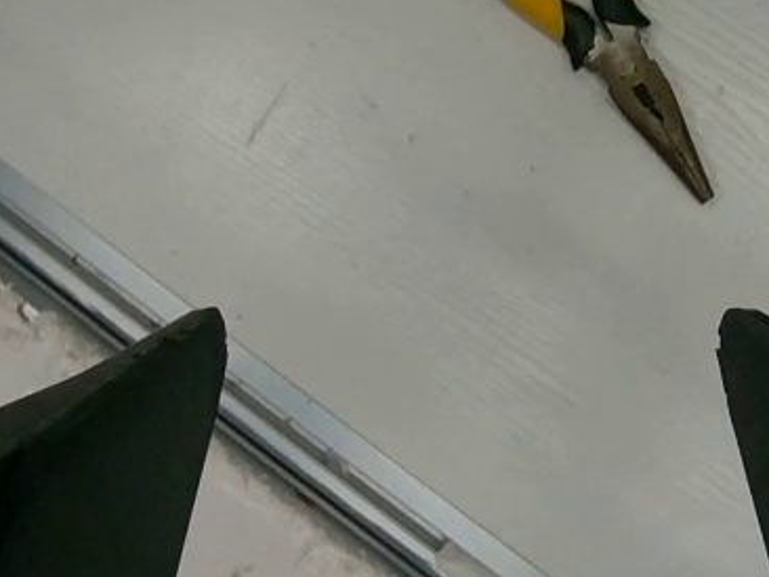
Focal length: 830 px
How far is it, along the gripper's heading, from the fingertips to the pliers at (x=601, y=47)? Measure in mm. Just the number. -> 166
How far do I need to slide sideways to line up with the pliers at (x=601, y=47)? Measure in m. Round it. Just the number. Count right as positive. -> +0.05
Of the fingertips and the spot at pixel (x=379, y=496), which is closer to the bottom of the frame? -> the spot at pixel (x=379, y=496)
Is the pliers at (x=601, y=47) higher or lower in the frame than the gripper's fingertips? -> higher
